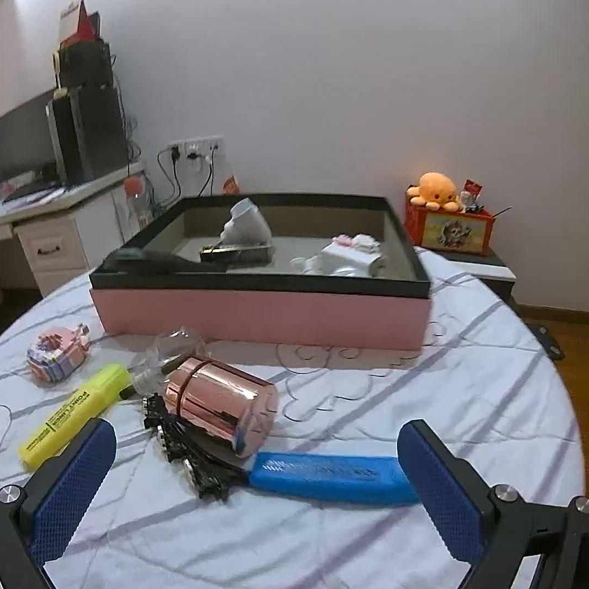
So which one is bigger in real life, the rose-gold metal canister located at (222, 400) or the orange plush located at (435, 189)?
The orange plush
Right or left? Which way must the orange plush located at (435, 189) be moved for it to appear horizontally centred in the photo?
Left
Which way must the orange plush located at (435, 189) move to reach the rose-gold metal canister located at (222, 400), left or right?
Left
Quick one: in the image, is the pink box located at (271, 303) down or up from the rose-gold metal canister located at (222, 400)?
Up
